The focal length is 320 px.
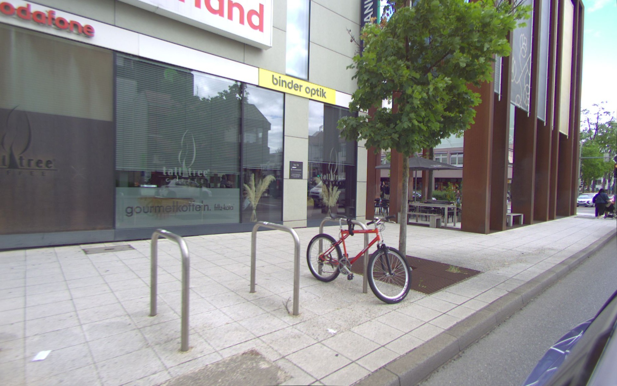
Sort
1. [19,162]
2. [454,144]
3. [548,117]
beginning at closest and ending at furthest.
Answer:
[19,162] → [548,117] → [454,144]

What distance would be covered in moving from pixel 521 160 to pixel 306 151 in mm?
9933

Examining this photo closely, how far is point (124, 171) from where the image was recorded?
269 inches

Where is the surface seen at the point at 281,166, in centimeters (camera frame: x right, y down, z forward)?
(-68, -65, 951)

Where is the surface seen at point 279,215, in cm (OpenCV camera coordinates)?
(-74, 75, 952)

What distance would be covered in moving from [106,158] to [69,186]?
0.84 m

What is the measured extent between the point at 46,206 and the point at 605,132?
232 feet

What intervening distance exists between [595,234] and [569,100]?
1170 cm

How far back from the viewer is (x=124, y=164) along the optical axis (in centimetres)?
684

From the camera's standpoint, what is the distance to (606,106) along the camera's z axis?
53075 mm

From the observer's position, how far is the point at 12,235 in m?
5.65

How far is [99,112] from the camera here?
6.50 meters

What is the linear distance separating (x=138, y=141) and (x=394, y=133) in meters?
5.51

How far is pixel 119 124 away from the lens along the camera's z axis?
6.76 meters

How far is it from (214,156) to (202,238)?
207cm

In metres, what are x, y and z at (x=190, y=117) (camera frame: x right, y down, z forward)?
(-2.77, -1.67, 7.77)

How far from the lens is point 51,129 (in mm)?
6003

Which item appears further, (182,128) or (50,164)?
(182,128)

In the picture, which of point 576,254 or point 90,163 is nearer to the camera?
point 90,163

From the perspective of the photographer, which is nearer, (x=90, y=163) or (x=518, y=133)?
(x=90, y=163)

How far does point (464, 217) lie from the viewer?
10.5m

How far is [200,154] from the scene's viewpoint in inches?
313

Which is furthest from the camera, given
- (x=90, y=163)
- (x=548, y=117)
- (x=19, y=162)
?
(x=548, y=117)
